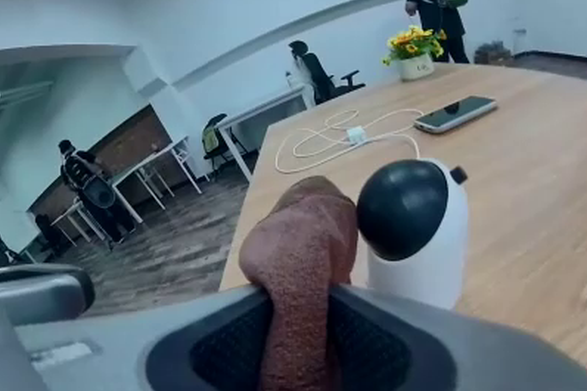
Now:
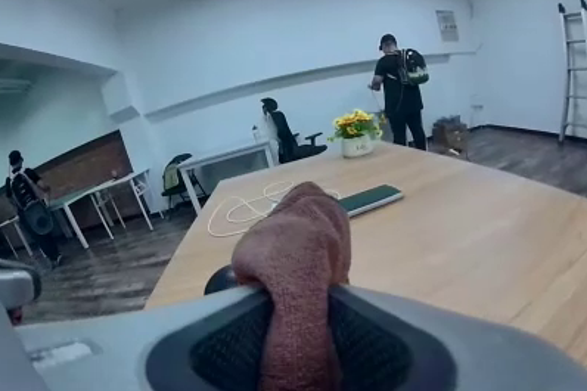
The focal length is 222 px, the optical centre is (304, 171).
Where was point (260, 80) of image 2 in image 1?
[283, 25]
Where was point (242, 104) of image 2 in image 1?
[269, 53]
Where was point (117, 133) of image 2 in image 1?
[149, 107]
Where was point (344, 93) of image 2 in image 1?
[375, 26]
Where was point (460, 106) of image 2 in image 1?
[502, 31]
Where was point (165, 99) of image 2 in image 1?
[190, 63]
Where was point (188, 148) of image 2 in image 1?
[221, 108]
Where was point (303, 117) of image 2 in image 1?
[334, 58]
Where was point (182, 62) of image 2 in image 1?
[198, 22]
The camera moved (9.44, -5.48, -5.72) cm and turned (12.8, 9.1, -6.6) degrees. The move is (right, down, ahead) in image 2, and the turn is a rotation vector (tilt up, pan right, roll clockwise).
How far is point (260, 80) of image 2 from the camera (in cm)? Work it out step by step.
Match in image 1: (283, 25)
Lens distortion: too large to triangulate
Depth by eye ~ 274.5 cm
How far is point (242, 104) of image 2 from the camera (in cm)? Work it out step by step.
Match in image 1: (269, 53)
Lens distortion: too large to triangulate
Depth by eye ~ 283.7 cm
